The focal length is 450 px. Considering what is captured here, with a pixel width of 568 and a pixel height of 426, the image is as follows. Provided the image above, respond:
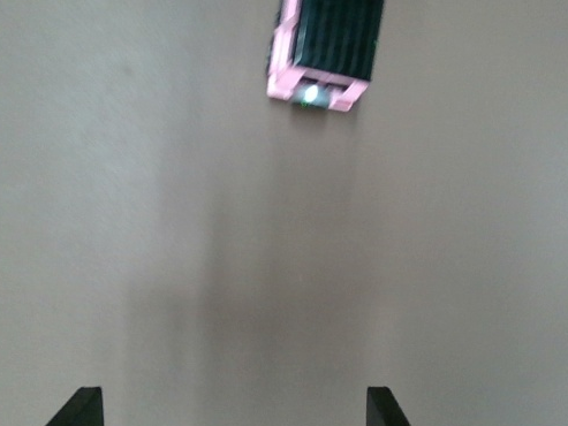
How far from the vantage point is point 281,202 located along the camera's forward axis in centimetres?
26.3

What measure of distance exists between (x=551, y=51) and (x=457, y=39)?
6.4 centimetres

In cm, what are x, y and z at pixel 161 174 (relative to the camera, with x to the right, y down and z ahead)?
(-6.9, -2.2, 24.9)

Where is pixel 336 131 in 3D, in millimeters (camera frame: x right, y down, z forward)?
(31, -48, 267)

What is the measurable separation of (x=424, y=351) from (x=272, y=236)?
0.408 feet

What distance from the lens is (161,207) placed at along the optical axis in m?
0.250

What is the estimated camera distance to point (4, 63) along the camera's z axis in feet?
0.756

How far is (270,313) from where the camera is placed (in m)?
0.266

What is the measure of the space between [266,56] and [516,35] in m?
0.158

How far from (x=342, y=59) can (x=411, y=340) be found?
17.6 centimetres

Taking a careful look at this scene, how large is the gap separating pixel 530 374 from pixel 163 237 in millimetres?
258

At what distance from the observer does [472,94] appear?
11.10 inches

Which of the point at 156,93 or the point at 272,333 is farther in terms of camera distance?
the point at 272,333

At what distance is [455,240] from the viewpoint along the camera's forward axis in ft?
0.937

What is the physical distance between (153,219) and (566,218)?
264 millimetres

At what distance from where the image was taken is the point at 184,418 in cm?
25.9

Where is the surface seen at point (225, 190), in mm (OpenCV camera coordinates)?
(-34, -13, 257)

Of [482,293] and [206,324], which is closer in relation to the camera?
[206,324]

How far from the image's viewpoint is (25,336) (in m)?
0.239

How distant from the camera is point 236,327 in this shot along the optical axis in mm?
262

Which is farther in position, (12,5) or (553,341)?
(553,341)
